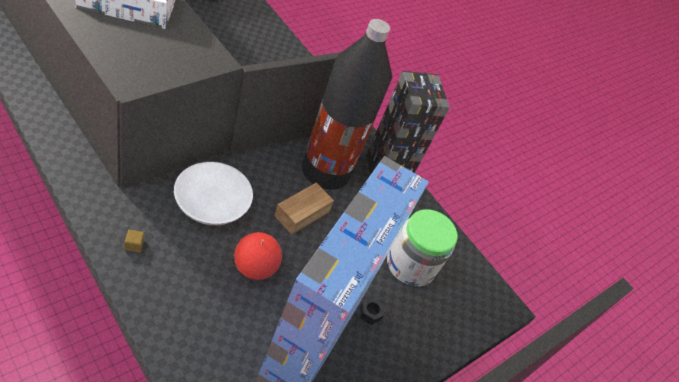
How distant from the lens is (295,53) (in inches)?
50.58

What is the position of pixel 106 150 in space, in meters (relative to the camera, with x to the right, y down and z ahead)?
(-0.350, -0.061, 0.958)

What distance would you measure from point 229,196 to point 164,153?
12.1 cm

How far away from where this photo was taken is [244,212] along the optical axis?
0.973 metres

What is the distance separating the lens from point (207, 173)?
40.14 inches

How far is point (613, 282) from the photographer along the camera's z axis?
2.040 meters

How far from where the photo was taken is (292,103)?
1051mm

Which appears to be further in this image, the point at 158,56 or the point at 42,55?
the point at 42,55

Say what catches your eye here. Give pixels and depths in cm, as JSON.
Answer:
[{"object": "jar", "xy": [421, 247], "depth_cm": 93.2}, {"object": "box", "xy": [340, 274], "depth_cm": 60.8}, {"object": "bottle", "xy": [348, 108], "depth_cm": 94.1}, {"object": "nut", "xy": [374, 305], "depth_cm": 95.5}]

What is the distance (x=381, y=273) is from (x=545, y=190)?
139.2 centimetres

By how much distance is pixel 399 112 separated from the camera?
1.010 meters

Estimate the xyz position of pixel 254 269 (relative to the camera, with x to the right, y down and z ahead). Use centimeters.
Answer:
(-11.9, 11.0, 89.9)

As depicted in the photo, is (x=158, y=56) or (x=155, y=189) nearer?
(x=158, y=56)

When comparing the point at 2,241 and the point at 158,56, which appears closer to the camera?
the point at 158,56

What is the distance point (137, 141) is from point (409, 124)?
0.410 meters

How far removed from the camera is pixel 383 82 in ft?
3.013

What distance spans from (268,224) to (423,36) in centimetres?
180.9

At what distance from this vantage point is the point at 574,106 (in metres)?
2.582
